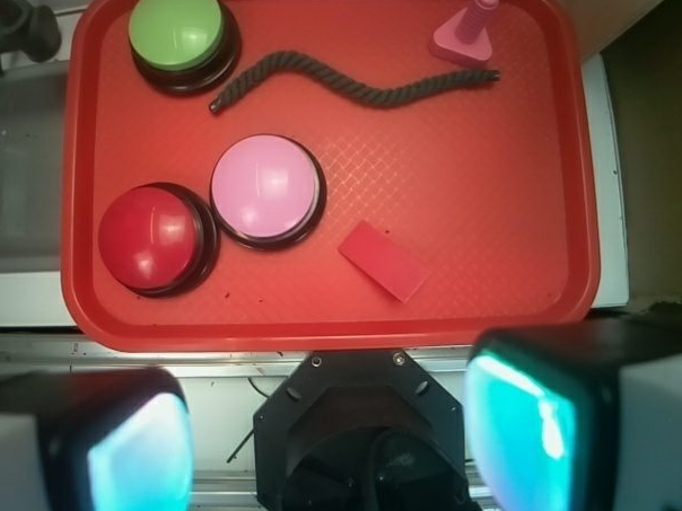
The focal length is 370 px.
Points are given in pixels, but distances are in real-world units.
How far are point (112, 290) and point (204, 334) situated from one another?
8.3cm

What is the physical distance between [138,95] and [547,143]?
0.34m

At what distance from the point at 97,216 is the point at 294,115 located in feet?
0.57

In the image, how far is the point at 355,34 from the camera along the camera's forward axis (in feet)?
0.97

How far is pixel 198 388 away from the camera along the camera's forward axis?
0.926 ft

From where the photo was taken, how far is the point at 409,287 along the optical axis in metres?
0.28

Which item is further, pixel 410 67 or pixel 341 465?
pixel 410 67

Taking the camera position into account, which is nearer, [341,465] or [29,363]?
[341,465]

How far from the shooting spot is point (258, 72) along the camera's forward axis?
0.920ft

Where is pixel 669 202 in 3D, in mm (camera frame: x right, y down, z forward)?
(249, -40, 267)

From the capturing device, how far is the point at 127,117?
284 millimetres

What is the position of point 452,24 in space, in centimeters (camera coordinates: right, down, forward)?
(9.1, -18.8, 29.5)

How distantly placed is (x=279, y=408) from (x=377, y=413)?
0.290 feet

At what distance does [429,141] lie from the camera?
29.8cm

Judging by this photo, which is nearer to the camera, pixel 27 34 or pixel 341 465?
pixel 341 465

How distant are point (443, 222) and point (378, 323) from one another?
94mm

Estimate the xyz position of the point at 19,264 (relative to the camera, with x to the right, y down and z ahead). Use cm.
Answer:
(-26.5, 0.7, 28.2)

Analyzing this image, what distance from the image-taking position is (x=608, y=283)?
304mm

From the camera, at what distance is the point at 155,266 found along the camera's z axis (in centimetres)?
25.5

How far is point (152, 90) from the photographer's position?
0.939ft

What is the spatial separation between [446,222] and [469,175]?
4.3 cm
